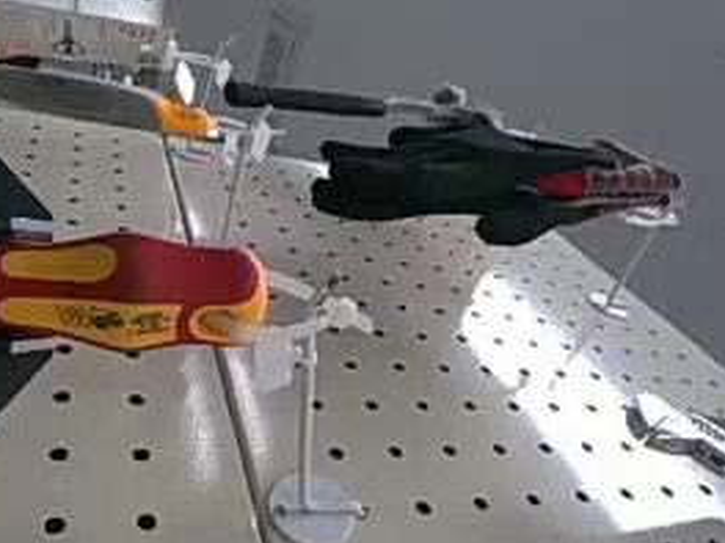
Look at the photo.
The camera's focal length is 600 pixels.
At what distance from the camera does point (373, 172) appear? Tell me briefly.
Answer: Its depth is about 13.0 inches.
Compute the norm of the vector from point (494, 516) to point (15, 299). Tell me briefly.
Answer: approx 8.3 inches
Now determine: point (4, 271) or the white hook at (310, 420), which is farther from the camera? Tell me briefly.
Answer: The white hook at (310, 420) sits farther back.
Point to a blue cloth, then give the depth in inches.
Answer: I can't answer that: there isn't a blue cloth in the photo.
